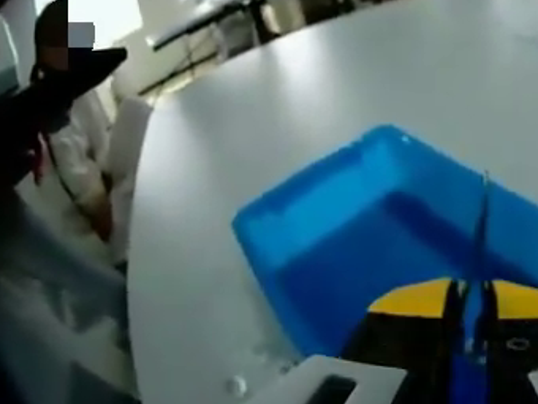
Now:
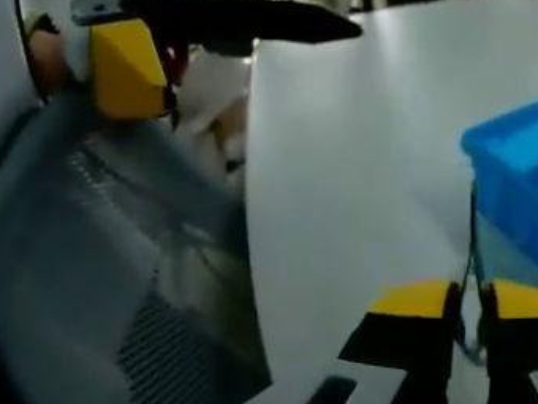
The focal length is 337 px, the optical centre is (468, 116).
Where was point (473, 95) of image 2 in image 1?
[315, 138]
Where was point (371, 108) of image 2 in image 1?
[224, 168]
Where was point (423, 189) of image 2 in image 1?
hidden
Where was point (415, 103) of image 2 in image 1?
[261, 157]
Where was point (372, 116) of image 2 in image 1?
[223, 177]
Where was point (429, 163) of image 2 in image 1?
hidden
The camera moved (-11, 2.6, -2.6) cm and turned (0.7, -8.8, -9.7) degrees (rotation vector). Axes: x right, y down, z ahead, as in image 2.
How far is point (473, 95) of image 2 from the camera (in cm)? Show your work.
In image 1: (315, 138)
Lens distortion: too large to triangulate
Depth by eye ~ 35.6 cm
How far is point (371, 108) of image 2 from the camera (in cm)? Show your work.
In image 1: (224, 168)
Lens distortion: too large to triangulate
Depth by eye ~ 33.7 cm
